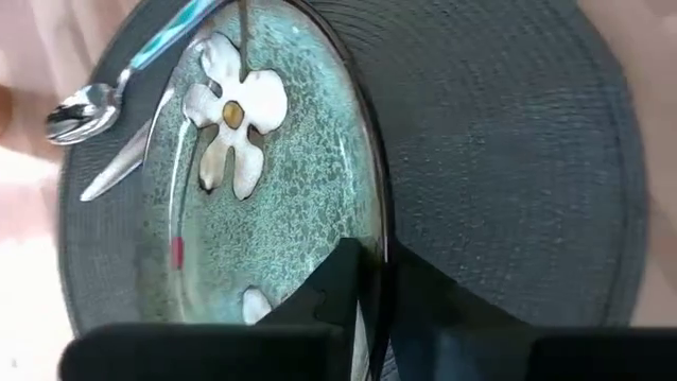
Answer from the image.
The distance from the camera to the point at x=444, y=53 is 0.187 m.
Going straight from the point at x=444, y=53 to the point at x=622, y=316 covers 0.152 m.
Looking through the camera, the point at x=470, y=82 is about 0.181 m away.
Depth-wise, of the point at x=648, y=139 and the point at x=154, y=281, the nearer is the point at x=648, y=139.
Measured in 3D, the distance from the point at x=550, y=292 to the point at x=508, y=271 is 0.020 m.
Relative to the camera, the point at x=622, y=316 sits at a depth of 0.148 m.
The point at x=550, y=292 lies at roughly 0.158 m from the camera.
